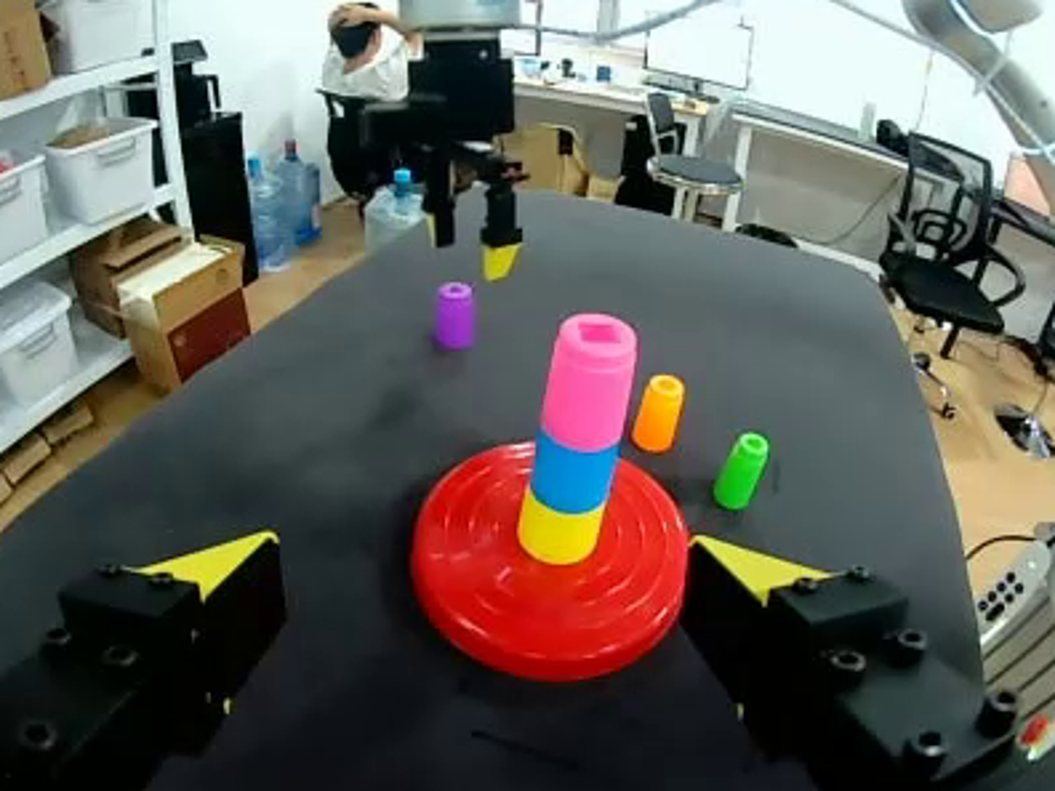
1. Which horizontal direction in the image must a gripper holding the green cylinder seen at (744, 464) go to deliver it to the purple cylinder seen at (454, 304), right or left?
left
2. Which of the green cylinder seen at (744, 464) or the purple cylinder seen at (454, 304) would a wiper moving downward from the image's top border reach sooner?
the purple cylinder
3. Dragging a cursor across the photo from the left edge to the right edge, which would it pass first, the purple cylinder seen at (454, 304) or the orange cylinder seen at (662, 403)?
the purple cylinder
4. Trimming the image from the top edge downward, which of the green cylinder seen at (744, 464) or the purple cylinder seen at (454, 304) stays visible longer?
the green cylinder
